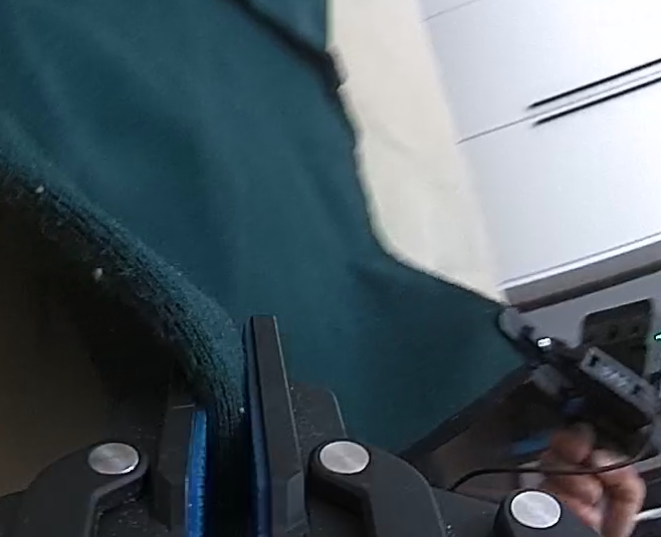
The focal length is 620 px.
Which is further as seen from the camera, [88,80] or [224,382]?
[88,80]

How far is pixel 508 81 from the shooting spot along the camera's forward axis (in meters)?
2.096

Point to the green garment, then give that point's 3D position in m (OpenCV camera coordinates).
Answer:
(85, 52), at (-0.096, -0.085, 0.225)

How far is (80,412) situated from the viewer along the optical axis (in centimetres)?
20.0

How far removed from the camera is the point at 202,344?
10.5cm

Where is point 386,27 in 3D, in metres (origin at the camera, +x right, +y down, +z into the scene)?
(0.095, -0.370, 0.924)

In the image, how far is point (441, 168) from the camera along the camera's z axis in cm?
101.4

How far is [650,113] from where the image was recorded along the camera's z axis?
1901 millimetres

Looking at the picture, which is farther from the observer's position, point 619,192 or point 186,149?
point 619,192

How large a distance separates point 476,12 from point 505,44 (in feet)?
0.553

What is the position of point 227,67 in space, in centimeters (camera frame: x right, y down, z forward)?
(-6.0, -11.9, 35.4)

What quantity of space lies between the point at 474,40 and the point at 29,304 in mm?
2211

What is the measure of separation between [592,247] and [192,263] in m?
1.978

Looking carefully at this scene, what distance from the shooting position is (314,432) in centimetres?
9.7

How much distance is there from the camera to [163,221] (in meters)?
0.255

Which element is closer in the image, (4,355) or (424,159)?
(4,355)

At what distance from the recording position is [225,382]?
4.12 inches

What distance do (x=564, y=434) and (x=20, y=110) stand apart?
0.365 m
